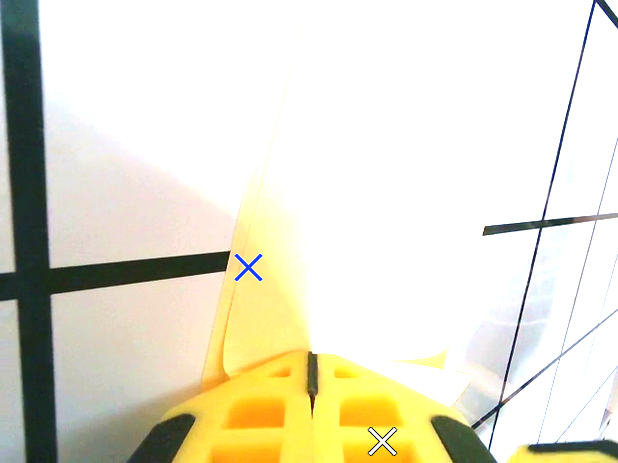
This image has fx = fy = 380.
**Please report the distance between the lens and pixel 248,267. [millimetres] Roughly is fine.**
about 78 mm

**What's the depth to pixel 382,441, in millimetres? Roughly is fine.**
about 58 mm

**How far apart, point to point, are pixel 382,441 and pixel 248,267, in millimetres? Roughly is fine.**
about 40 mm

